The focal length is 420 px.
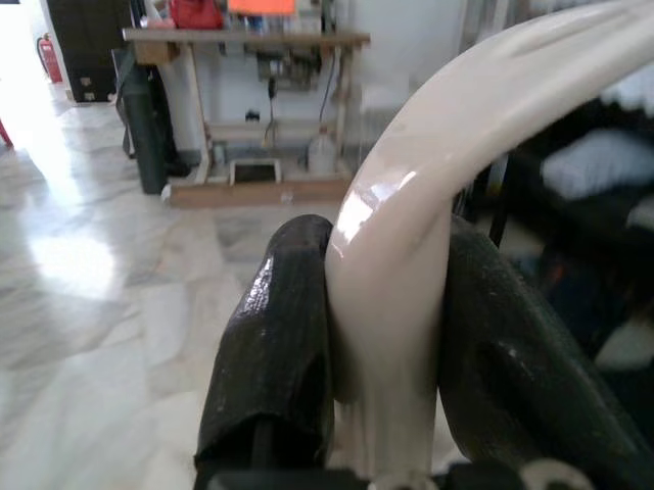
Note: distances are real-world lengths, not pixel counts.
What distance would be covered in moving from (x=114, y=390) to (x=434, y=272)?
113.1cm

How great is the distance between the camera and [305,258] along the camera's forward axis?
0.244ft

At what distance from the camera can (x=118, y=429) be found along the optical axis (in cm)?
91.0

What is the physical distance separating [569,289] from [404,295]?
1.028 m

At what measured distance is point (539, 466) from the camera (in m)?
0.072

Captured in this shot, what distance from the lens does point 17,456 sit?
86.2cm

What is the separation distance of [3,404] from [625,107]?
1588 mm

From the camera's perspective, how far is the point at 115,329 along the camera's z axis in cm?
116.6

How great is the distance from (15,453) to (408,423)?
3.666 ft

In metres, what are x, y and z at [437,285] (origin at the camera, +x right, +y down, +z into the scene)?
(0.016, 0.007, 0.063)

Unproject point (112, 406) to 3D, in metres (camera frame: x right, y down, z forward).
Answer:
(-0.501, 0.394, 0.955)

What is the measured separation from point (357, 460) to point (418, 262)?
46 millimetres

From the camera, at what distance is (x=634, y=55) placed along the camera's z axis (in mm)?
82

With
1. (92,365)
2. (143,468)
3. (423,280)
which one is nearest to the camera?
(423,280)

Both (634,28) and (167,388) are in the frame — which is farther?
(167,388)

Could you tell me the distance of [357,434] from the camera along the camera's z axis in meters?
0.078

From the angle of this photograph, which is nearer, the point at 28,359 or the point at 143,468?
the point at 143,468

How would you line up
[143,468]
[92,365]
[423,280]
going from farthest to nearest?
1. [92,365]
2. [143,468]
3. [423,280]

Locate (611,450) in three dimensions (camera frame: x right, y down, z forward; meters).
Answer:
(0.046, 0.035, 0.068)

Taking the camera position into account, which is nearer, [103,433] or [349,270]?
[349,270]

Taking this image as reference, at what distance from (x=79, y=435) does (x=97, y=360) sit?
0.687 ft

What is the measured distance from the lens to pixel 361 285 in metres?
0.062

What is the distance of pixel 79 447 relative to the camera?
0.877 meters
